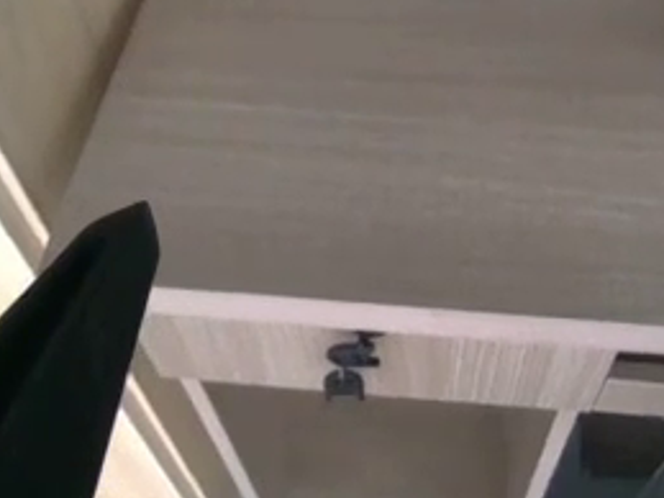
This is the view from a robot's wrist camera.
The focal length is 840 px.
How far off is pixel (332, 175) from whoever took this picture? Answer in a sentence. The distance between the lens and pixel (332, 175) is 48.7 centimeters.
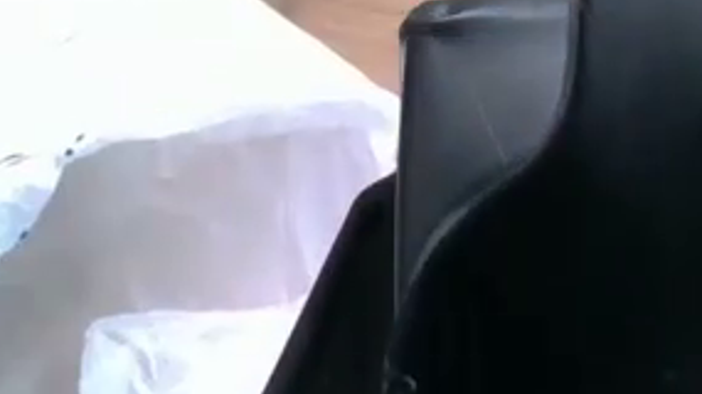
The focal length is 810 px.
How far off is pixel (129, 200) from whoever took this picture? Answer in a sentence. The distance between the lens and pixel (129, 200) is 46.2 centimeters.
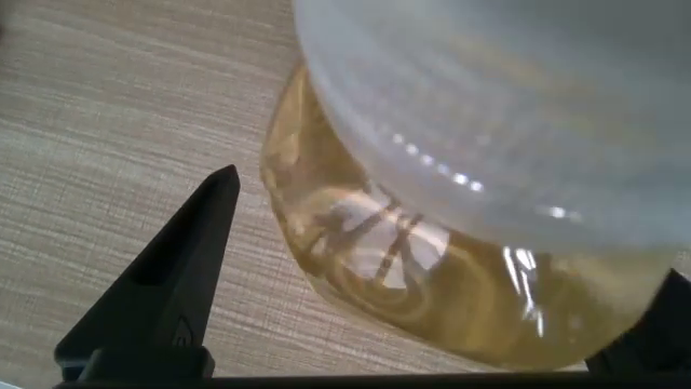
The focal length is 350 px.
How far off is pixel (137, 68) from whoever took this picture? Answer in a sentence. The distance between the lens and pixel (137, 68) is 22.5 centimeters.
